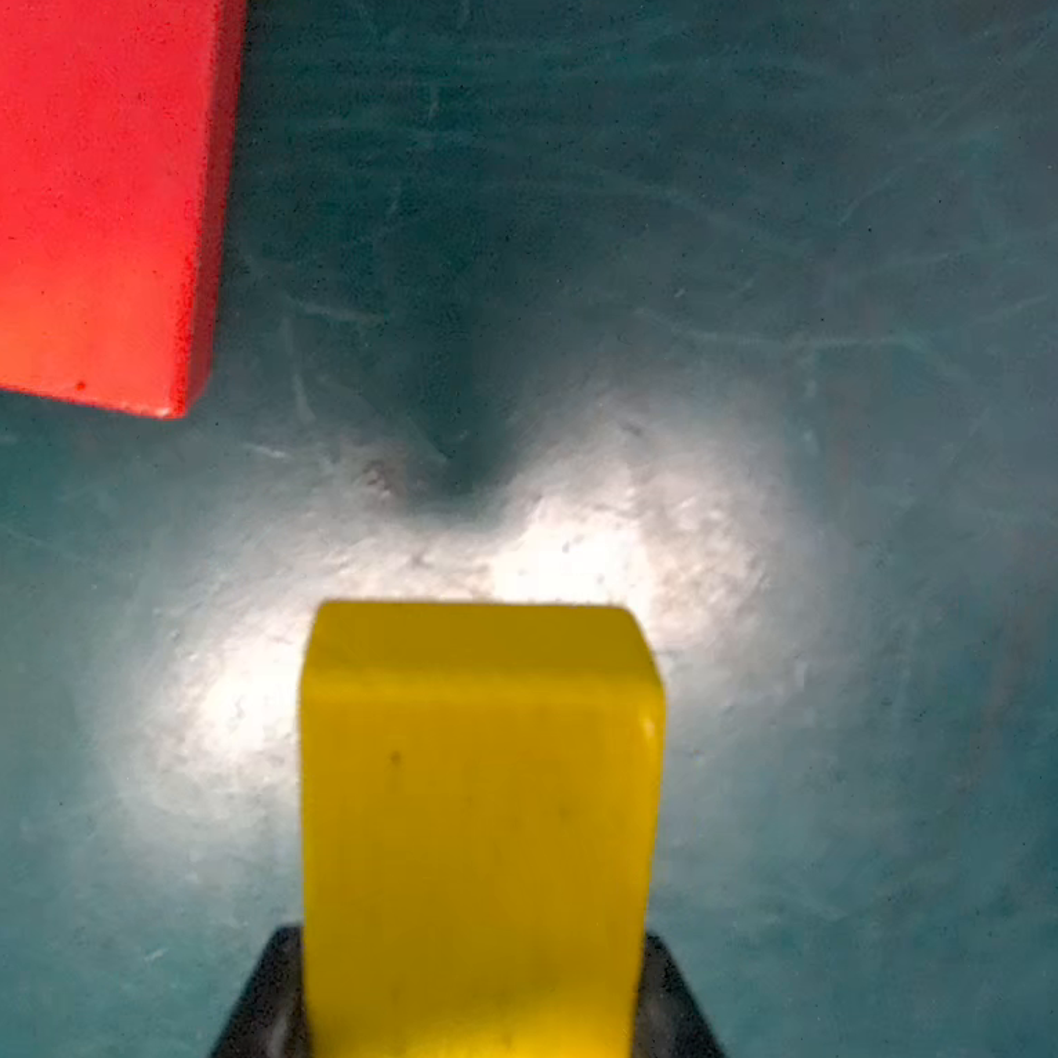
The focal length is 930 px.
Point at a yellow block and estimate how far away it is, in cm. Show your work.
Pixel: (478, 716)
Edges: (306, 928), (643, 934)
Apparent span = √((643 − 306)² + (934 − 928)²) = 337 px
True span ≈ 2.8 cm
Distance from the camera = focal length × true span / apparent span = 930 × 2.8 / 337 = 7.7 cm
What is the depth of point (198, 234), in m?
0.112
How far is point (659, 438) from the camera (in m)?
0.134
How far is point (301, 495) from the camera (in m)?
0.138
